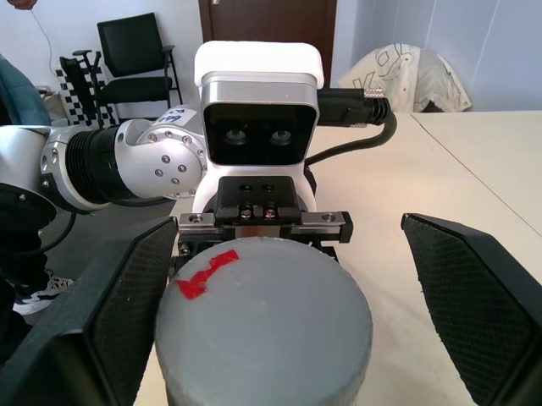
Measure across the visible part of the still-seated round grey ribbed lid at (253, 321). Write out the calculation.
Actual size ≈ 4.5 cm
Opposite edges: (157, 321), (371, 321)
Size in pixels = 371 − 157 = 214 px
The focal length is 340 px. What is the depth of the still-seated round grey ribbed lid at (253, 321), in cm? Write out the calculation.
Distance from the camera = focal length × actual size ÷ size in pixels = 340 × 4.5 ÷ 214 = 7.1 cm
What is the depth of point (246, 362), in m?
0.064
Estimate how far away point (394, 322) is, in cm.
26.3
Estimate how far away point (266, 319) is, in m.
0.071
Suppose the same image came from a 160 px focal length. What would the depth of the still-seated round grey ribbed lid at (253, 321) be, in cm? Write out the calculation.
Distance from the camera = focal length × actual size ÷ size in pixels = 160 × 4.5 ÷ 214 = 3.4 cm
